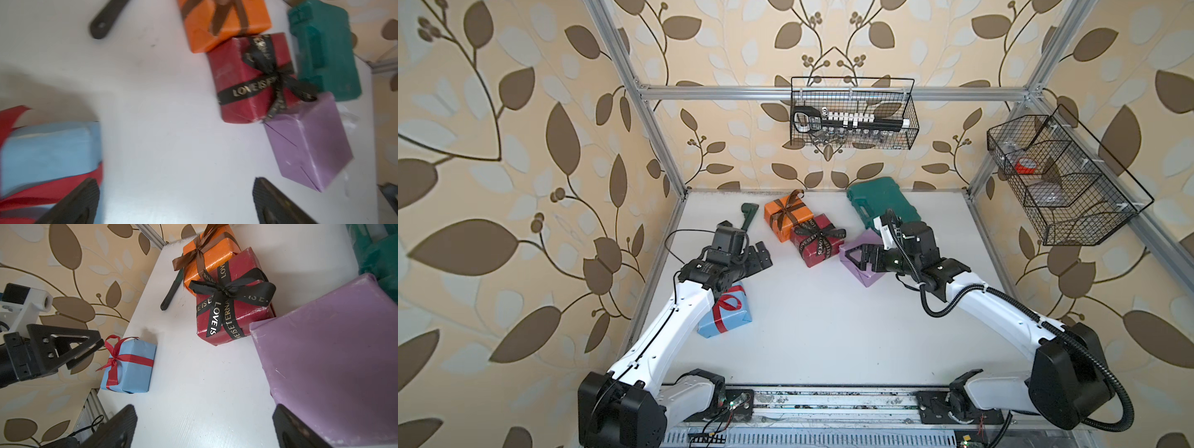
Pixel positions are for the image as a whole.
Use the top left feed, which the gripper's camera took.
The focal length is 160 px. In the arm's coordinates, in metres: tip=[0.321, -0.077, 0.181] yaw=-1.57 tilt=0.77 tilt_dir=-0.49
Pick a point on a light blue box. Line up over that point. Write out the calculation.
Light blue box: pixel (47, 151)
Going straight down, the gripper lands at: (130, 151)
Offset right in the picture ≈ -0.087 m
Offset up in the picture ≈ 0.013 m
Picture right, in the arm's axes = (cos(yaw), sin(yaw)) = (cos(-1.57), sin(-1.57)) = (0.001, -1.000)
Picture up, in the arm's axes = (-sin(yaw), cos(yaw)) = (1.000, 0.001)
Move = offset right × picture right + offset up × picture up = -0.087 × (0.001, -1.000) + 0.013 × (1.000, 0.001) = (0.013, 0.087) m
Goal = tip + move = (0.321, -0.077) + (0.013, 0.087) = (0.334, 0.010) m
Length of the move = √(0.013² + 0.087²) = 0.088 m
Lined up before the move (within 0.02 m)? 0.088 ≥ 0.02, so no
